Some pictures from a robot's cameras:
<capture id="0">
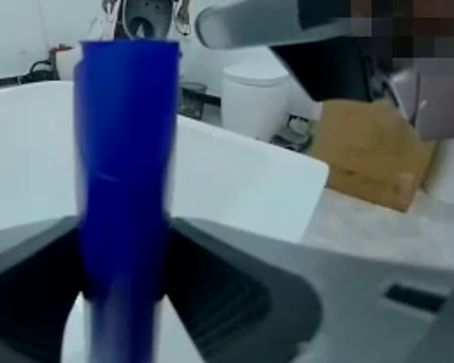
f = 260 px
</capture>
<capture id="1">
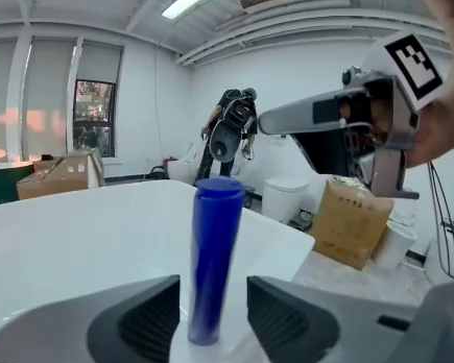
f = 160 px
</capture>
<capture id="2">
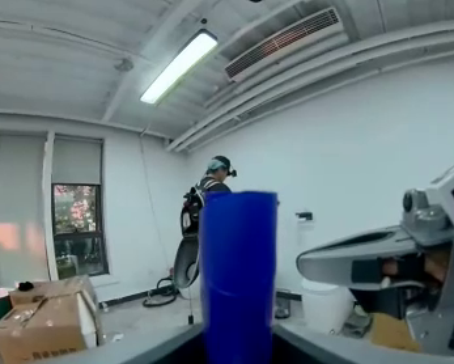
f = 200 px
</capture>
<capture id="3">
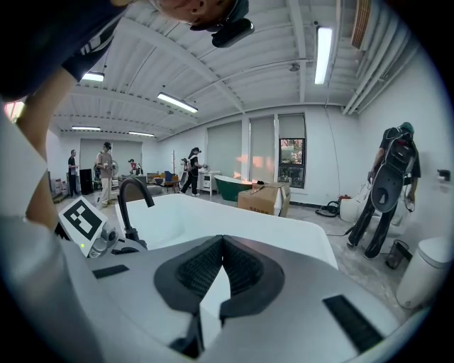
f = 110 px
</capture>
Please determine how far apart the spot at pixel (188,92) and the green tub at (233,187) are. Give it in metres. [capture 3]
Around 2.75 m.
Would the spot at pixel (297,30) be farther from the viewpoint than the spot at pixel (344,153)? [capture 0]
no
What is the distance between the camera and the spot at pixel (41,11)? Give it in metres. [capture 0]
Looks like 2.09 m.
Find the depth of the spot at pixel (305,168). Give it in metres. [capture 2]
Estimated at 2.23 m.
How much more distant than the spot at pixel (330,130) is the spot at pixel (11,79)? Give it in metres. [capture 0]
I'd say 0.86 m.
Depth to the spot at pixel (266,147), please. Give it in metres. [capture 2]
2.66 m.
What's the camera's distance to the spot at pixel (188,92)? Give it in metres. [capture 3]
Estimated at 2.19 m.
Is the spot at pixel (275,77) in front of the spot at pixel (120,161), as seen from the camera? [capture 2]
yes
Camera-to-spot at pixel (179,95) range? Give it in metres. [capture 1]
Approximately 3.18 m.
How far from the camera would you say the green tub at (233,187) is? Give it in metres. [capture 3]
Roughly 2.84 m.
